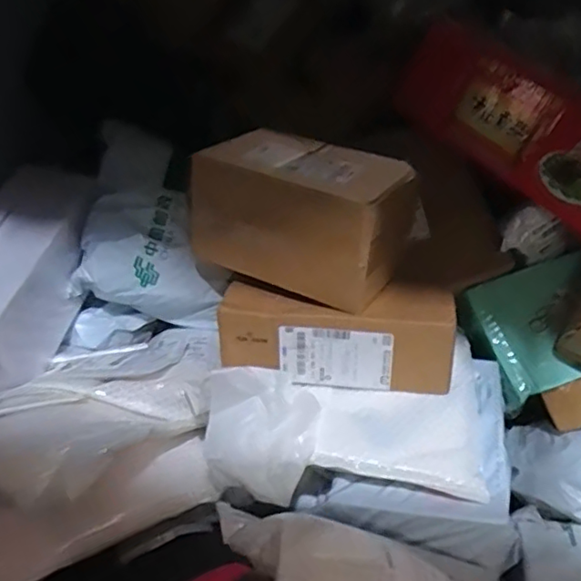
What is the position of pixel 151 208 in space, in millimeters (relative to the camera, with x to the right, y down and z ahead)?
(-173, -103, 755)

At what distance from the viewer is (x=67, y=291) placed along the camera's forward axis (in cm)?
77.8

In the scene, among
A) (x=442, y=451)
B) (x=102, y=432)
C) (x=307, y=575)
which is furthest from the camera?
(x=442, y=451)

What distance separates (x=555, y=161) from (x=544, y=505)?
0.400 metres

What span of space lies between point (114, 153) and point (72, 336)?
0.812 ft

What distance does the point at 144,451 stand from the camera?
64.8 cm

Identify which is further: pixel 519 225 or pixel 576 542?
pixel 519 225

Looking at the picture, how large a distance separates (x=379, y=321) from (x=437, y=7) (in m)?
0.654

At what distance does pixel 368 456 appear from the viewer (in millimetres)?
623

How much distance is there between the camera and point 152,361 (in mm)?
713

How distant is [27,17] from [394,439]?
64.1 cm

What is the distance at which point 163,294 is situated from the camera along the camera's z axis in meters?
0.782

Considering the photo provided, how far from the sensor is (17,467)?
52.9cm

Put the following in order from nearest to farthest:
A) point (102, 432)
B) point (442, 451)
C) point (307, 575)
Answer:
point (307, 575) < point (102, 432) < point (442, 451)

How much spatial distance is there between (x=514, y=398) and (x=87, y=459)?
0.522 m

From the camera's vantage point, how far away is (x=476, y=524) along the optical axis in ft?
1.887

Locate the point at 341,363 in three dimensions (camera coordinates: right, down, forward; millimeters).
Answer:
(59, 84, 680)

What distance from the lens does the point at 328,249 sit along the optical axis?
0.657 m

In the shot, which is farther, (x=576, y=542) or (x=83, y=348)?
(x=83, y=348)

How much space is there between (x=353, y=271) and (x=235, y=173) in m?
0.170

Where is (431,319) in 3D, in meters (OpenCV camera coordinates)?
(0.155, 0.032, 0.646)

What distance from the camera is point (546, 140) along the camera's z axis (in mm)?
715

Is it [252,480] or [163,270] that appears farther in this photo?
[163,270]
